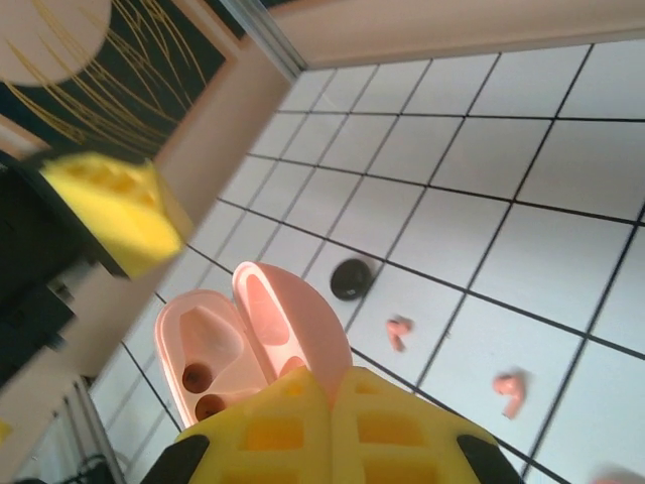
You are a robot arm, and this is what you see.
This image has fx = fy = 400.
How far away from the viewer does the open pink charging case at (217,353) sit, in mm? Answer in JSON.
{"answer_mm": 145}

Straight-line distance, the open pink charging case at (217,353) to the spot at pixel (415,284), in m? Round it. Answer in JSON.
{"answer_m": 0.29}

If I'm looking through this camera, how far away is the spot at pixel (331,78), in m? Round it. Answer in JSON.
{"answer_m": 0.70}

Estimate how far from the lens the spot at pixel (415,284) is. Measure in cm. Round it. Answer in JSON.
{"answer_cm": 40}

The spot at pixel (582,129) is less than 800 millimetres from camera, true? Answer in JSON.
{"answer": true}

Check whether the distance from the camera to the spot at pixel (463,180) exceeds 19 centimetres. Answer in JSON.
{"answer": true}

